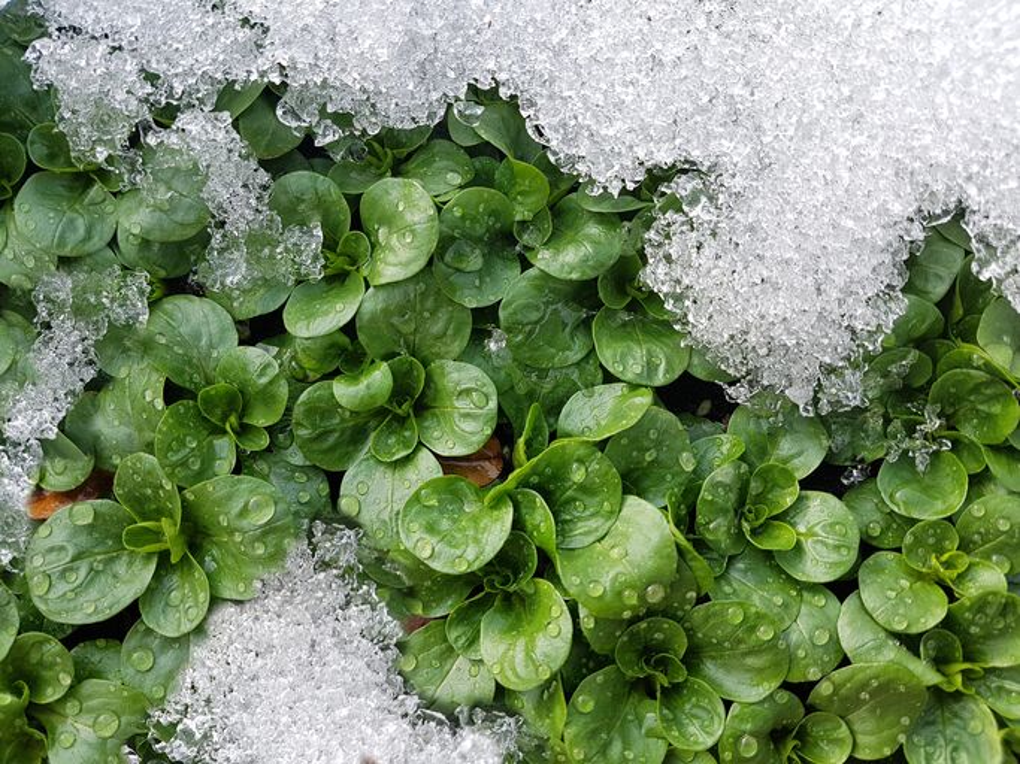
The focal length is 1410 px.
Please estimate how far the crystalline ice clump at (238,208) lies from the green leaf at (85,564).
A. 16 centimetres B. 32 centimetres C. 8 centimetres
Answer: C
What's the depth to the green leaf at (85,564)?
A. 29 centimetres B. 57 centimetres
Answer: A
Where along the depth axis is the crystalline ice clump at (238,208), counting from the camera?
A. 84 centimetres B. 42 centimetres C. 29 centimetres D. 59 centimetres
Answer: C
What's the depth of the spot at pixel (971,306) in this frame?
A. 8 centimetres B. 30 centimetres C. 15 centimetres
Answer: B
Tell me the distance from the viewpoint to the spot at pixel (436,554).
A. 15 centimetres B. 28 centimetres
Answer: B
